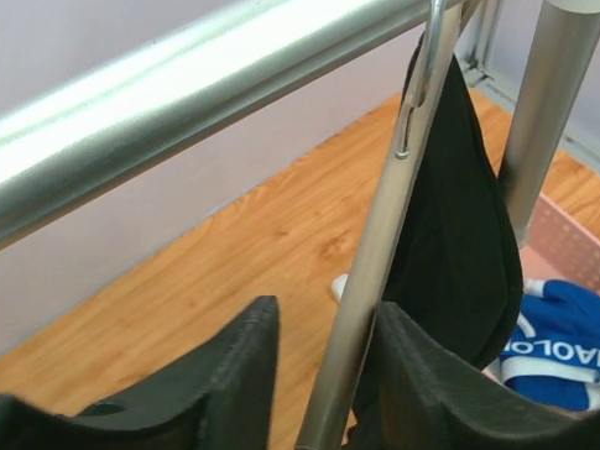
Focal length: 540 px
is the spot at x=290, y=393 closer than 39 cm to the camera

No.

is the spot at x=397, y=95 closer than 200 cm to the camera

Yes.

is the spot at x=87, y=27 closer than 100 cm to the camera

Yes.

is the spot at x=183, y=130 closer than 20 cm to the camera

Yes.

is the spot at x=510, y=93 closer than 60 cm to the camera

No.

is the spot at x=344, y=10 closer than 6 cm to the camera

No.

